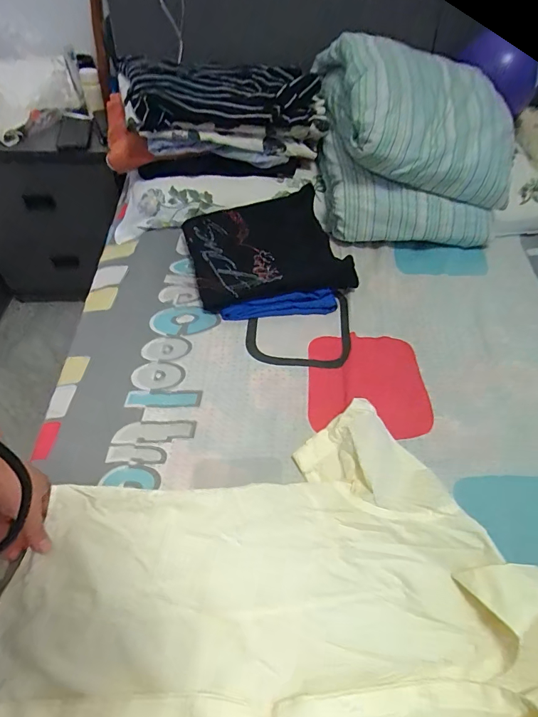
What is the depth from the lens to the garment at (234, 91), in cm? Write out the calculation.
Edge pixels: (121, 95), (320, 95)
Physical span parallel to the image plane ≈ 40.3 cm
Span in the image = 320 − 121 = 199 px
Focal length ≈ 400 px
Distance = focal length × physical span / span in the image = 400 × 40.3 / 199 = 81.0 cm
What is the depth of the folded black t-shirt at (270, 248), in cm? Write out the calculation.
Edge pixels: (200, 298), (353, 258)
Physical span parallel to the image plane ≈ 30.5 cm
Span in the image = √((353 − 200)² + (298 − 258)²) = 158 px
Distance = focal length × physical span / span in the image = 400 × 30.5 / 158 = 77.2 cm
